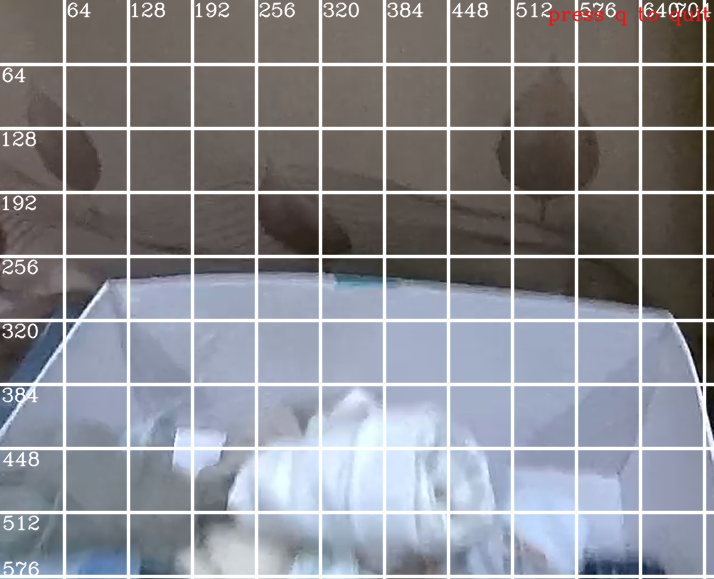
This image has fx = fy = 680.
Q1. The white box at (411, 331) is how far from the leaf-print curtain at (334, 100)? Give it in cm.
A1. 12.7 centimeters

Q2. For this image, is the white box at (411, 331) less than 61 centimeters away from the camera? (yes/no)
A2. Yes

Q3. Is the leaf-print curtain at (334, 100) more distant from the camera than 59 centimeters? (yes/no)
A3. No

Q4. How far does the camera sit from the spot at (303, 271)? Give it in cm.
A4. 44.1 centimeters

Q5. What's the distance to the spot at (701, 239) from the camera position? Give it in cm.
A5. 36.4 centimeters

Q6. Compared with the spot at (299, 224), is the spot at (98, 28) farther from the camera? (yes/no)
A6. No

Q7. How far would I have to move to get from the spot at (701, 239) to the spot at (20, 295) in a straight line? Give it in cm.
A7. 48.6 centimeters

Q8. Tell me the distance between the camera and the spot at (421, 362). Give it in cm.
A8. 34.5 centimeters

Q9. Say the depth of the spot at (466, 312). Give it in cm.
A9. 32.4 centimeters

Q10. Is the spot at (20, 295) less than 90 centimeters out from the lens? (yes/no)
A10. Yes

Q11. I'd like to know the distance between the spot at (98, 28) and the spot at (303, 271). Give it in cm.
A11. 20.0 centimeters

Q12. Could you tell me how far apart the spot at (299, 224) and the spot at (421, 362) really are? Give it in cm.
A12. 12.1 centimeters

